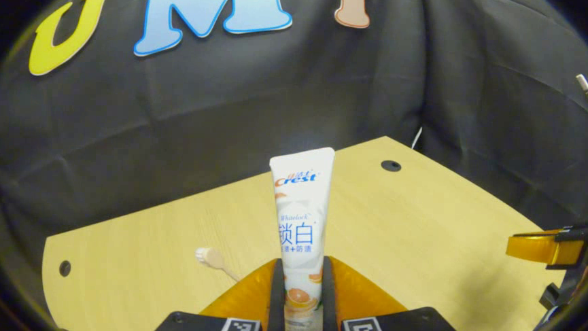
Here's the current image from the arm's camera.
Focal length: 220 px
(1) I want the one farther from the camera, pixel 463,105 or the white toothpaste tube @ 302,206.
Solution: Pixel 463,105
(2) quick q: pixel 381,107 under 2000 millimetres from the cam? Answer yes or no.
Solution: Yes
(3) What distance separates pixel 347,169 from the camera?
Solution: 585 millimetres
